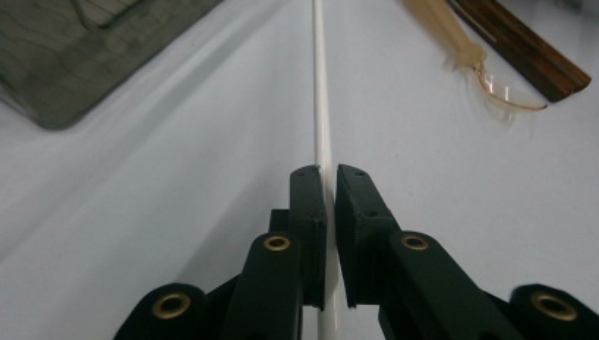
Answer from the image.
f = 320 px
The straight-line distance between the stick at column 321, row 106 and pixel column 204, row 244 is 84 millimeters.
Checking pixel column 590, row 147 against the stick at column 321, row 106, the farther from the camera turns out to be pixel column 590, row 147.
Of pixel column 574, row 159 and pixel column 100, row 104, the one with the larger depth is pixel column 574, row 159.
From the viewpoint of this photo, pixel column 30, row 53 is 110 millimeters away.
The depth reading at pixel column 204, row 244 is 131 millimeters.
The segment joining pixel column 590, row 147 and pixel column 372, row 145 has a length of 146 millimeters.
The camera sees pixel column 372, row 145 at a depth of 170 millimeters.
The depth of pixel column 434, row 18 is 214 millimeters.
